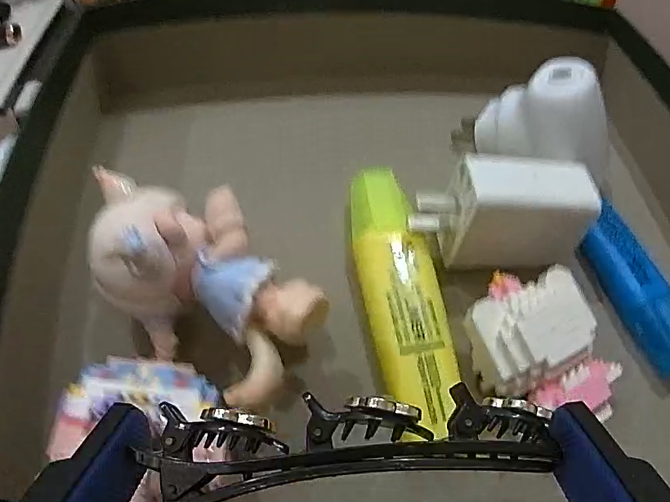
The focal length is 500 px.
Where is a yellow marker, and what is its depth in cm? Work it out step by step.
Location: (395, 264)
Endpoints: (365, 312), (441, 295)
Size in pixels = √((441 - 365)² + (312 - 295)²) = 78 px
True size ≈ 2.6 cm
Distance from the camera = focal length · true size / size in pixels = 500 · 2.6 / 78 = 16.7 cm
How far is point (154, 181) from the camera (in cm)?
20.3
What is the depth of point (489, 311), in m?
0.15
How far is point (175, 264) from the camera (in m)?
0.14
